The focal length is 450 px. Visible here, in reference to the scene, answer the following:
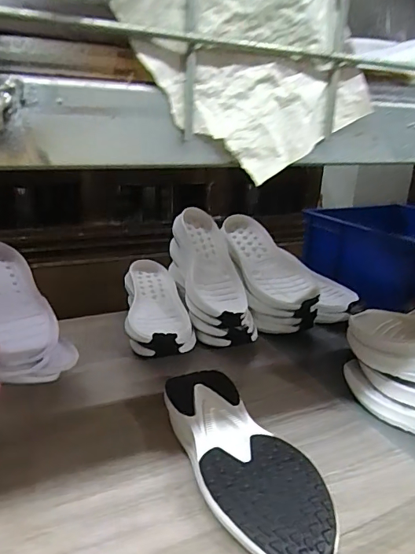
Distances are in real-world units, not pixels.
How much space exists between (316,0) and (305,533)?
403 mm

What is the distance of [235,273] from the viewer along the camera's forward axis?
827 mm

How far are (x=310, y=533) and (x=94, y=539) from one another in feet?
0.648

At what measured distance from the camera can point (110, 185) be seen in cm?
163.6

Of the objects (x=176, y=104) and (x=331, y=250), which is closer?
(x=176, y=104)

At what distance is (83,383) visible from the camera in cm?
65.8

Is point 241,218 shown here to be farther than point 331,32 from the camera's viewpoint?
Yes

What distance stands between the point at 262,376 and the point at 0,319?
1.290 feet

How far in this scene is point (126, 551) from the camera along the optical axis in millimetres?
405

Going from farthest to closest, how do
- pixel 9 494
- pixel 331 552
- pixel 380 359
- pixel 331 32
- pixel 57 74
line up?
pixel 380 359
pixel 9 494
pixel 331 552
pixel 331 32
pixel 57 74

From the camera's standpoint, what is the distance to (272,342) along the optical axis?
79.4 cm

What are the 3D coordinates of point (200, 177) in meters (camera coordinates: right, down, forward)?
(-0.034, -0.452, 2.050)

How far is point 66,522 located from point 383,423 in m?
0.402

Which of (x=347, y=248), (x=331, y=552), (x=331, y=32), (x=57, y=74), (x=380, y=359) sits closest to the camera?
(x=57, y=74)

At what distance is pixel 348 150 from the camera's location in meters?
0.214

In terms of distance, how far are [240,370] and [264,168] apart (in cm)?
53.1

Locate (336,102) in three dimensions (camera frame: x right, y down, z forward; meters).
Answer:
(0.057, -0.077, 0.198)

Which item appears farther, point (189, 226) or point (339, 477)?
point (189, 226)

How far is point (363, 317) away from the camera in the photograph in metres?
0.724

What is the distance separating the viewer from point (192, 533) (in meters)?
0.424

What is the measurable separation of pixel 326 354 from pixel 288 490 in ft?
1.168

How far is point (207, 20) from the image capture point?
16.3 cm

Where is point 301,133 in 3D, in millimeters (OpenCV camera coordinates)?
(40, -61, 192)
